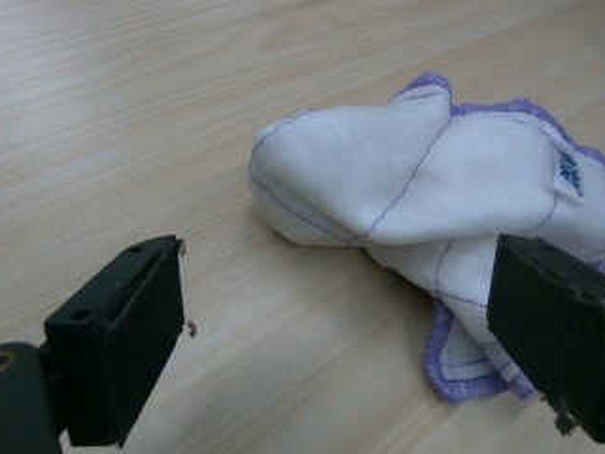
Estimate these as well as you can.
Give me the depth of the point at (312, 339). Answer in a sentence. From the viewpoint of this photo, the point at (312, 339) is 14.1 centimeters away.
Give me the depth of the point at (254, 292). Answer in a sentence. From the viewpoint of this photo, the point at (254, 292) is 14.7 centimeters away.
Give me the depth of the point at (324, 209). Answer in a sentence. From the viewpoint of this photo, the point at (324, 209) is 13.3 centimeters away.
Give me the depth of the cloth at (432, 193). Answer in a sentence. From the viewpoint of this photo, the cloth at (432, 193) is 13.1 centimeters away.
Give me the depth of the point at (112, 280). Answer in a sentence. From the viewpoint of this photo, the point at (112, 280) is 7.5 centimeters away.
